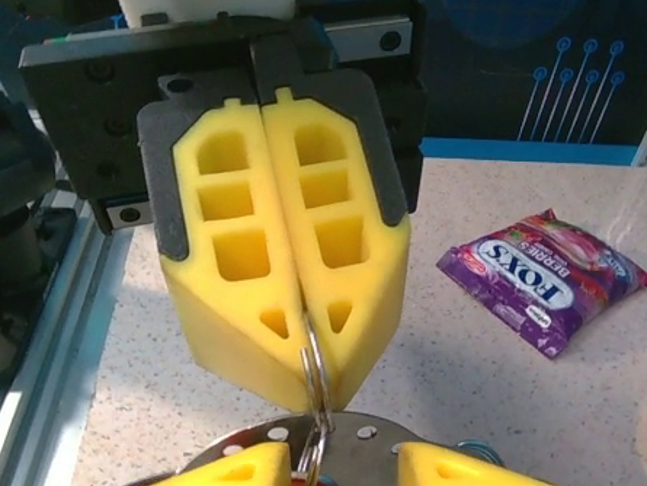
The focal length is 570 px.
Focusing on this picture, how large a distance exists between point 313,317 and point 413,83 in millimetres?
88

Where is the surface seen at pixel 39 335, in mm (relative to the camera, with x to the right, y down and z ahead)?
(-213, 70, 429)

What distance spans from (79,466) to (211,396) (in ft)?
0.305

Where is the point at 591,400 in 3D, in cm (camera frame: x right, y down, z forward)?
(20.5, 12.1, 42.5)

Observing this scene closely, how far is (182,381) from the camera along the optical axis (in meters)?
0.406

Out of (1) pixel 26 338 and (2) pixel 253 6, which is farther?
(1) pixel 26 338

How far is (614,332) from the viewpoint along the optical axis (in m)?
0.488

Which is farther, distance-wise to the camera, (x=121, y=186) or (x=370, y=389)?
(x=370, y=389)

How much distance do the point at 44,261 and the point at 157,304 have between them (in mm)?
99

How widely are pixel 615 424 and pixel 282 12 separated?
0.394m

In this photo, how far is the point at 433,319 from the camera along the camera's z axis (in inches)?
18.96

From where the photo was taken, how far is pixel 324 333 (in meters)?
0.106

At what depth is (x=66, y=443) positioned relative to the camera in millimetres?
367

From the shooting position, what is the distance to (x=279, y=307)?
107 mm

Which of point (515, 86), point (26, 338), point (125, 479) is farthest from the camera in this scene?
point (515, 86)

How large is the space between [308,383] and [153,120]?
0.213ft

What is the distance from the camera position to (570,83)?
0.749 meters

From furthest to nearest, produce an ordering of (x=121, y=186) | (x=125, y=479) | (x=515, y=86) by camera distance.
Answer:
(x=515, y=86)
(x=125, y=479)
(x=121, y=186)

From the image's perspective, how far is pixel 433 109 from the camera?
2.481ft

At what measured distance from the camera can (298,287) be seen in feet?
0.360

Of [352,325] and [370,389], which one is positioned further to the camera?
[370,389]

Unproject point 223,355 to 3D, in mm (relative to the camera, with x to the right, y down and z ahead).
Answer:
(-20, 23, 116)

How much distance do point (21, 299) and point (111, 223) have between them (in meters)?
0.318
